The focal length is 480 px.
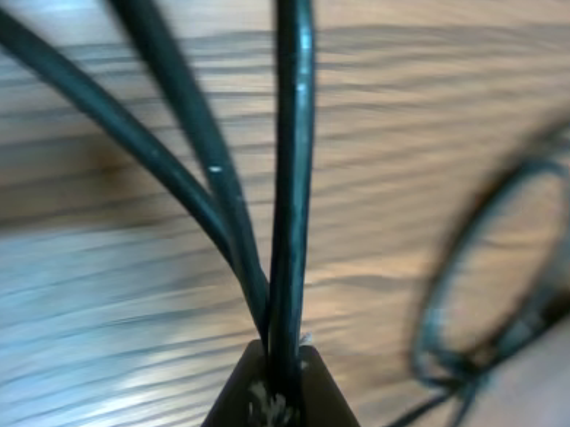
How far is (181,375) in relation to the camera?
0.417 ft

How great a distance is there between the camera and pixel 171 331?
0.118 m

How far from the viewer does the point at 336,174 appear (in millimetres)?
125

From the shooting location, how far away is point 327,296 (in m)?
0.147

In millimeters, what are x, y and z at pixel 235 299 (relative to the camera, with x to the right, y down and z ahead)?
(-13, 23, 126)

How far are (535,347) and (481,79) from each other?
0.675 feet

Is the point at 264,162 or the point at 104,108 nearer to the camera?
the point at 104,108

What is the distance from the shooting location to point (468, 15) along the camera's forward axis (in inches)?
4.96

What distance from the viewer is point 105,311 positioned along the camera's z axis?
0.105 metres

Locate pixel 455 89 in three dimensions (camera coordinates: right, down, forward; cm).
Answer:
(5.0, -3.6, 13.7)

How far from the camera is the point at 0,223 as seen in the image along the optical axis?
84 mm

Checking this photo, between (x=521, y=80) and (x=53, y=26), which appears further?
(x=521, y=80)

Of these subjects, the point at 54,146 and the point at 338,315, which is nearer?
the point at 54,146

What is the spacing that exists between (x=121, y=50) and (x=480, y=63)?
10.4 centimetres

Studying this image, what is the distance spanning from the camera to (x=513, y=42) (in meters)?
0.142

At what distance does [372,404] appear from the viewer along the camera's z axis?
0.196 m

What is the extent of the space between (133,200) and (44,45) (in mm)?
33

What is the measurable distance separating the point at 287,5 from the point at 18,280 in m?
0.075

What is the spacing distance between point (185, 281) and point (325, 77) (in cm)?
5.8

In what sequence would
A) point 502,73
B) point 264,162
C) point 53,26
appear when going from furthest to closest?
point 502,73 → point 264,162 → point 53,26

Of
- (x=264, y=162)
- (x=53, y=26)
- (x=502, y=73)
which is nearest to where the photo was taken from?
(x=53, y=26)

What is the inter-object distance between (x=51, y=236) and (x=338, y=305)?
0.091 meters

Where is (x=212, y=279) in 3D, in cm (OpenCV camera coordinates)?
(-1.8, 1.6, 11.8)
